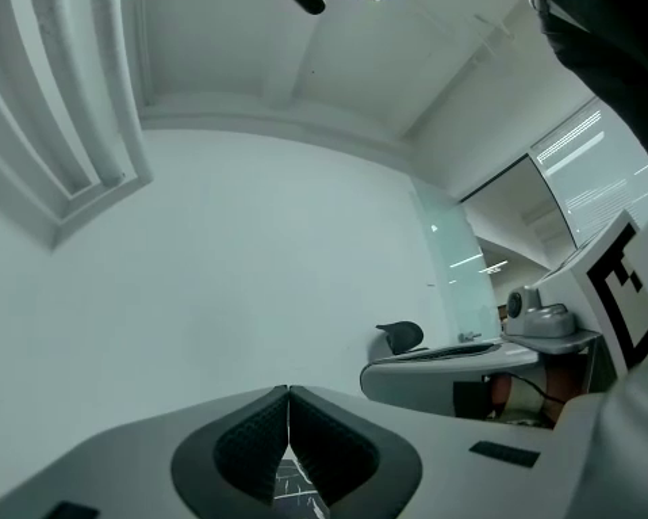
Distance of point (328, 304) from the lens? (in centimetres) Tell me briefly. Maybe 106.8 cm.
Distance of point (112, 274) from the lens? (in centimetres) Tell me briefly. Maybe 67.3 cm.
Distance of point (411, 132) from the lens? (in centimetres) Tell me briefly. Maybe 266.5 cm.
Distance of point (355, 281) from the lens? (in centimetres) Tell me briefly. Maybe 120.0 cm.
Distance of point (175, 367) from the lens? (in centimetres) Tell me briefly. Maybe 63.8 cm.
